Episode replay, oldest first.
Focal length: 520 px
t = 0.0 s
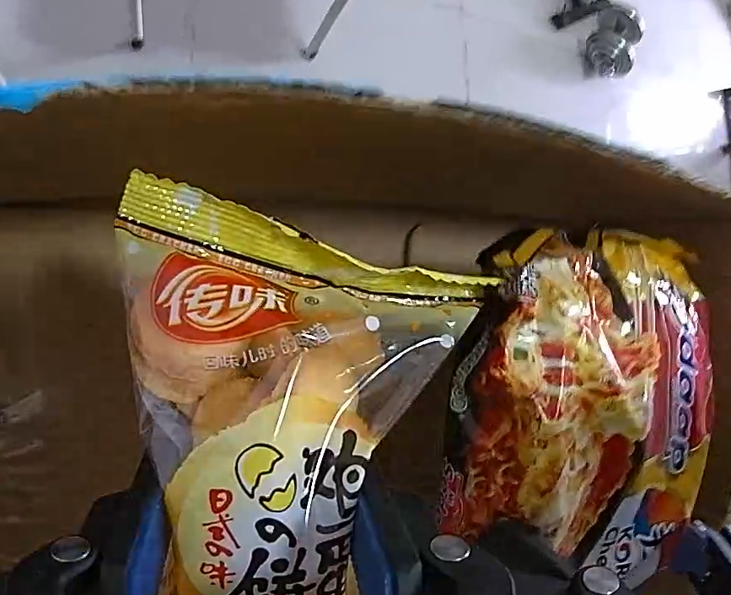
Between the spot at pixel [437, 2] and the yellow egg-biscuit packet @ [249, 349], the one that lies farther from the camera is the spot at pixel [437, 2].
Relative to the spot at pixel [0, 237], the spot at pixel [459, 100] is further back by 86 cm.
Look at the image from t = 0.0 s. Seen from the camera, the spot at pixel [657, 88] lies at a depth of 132 cm.
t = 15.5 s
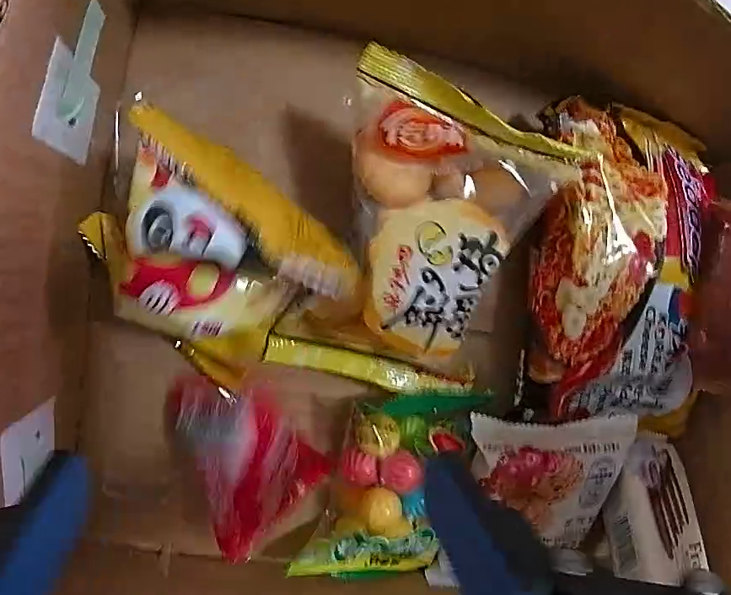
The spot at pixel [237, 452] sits 18 cm from the camera.
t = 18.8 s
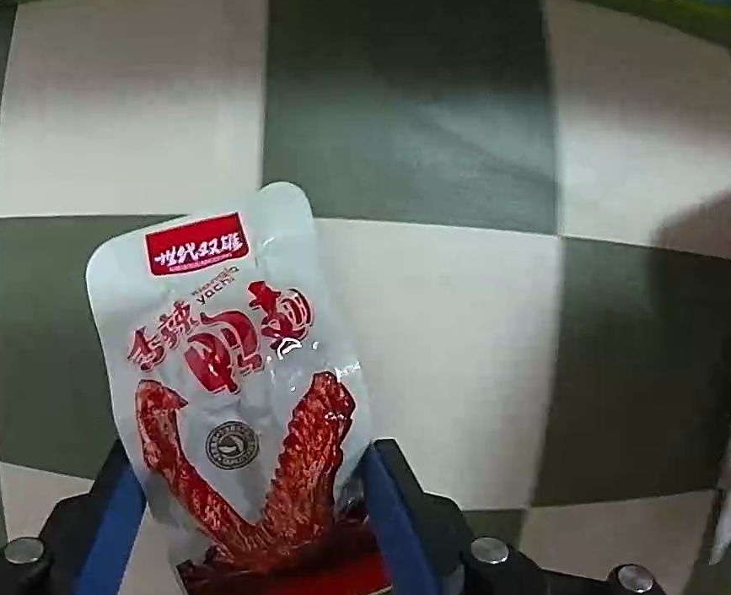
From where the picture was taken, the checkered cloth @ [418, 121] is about 12 cm away.
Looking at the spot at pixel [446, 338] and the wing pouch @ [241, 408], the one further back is the spot at pixel [446, 338].
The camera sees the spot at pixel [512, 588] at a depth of 7 cm.
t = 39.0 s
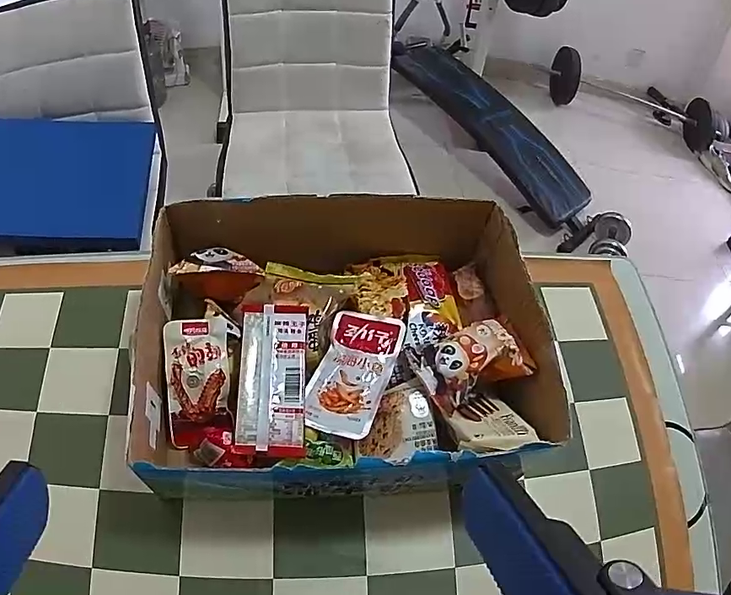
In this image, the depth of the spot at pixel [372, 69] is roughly 112 cm.
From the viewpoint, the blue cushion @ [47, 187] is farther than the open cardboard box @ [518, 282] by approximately 36 cm.
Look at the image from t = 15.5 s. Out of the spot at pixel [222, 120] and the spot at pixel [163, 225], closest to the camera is the spot at pixel [163, 225].
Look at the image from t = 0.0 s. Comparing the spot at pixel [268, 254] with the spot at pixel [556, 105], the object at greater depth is the spot at pixel [556, 105].
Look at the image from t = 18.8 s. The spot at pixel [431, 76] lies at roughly 12 cm from the camera.
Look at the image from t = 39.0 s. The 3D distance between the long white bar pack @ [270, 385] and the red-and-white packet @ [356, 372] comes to 7 cm.
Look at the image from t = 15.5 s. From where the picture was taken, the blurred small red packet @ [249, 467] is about 17 cm away.
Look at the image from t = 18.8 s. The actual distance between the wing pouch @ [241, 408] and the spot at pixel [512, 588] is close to 6 cm.
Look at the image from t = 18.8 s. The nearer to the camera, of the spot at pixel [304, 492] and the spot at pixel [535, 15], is the spot at pixel [304, 492].
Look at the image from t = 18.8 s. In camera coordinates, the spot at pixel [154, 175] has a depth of 11 cm.
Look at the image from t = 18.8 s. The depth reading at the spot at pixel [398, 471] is 10 cm.
